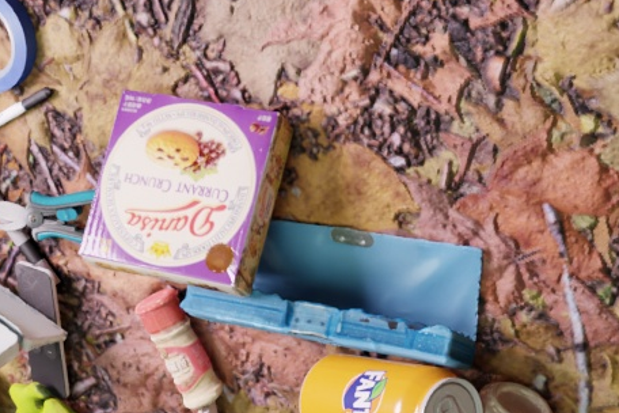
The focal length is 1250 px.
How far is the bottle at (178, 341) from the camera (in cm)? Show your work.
Edges: (152, 293), (208, 405)
Real size: about 11.4 cm
Size in the image = sqrt((208 - 152)^2 + (405 - 293)^2) = 125 px
Depth = focal length * real size / size in the image = 1250 * 11.4 / 125 = 114.0 cm
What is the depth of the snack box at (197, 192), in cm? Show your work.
Edges: (211, 102), (166, 281)
Real size: about 15.0 cm
Size in the image = sqrt((211 - 166)^2 + (281 - 102)^2) = 185 px
Depth = focal length * real size / size in the image = 1250 * 15.0 / 185 = 101.4 cm
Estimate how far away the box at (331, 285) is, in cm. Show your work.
Edges: (184, 289), (473, 344)
Real size: about 24.1 cm
Size in the image = sqrt((473 - 184)^2 + (344 - 289)^2) = 294 px
Depth = focal length * real size / size in the image = 1250 * 24.1 / 294 = 102.5 cm
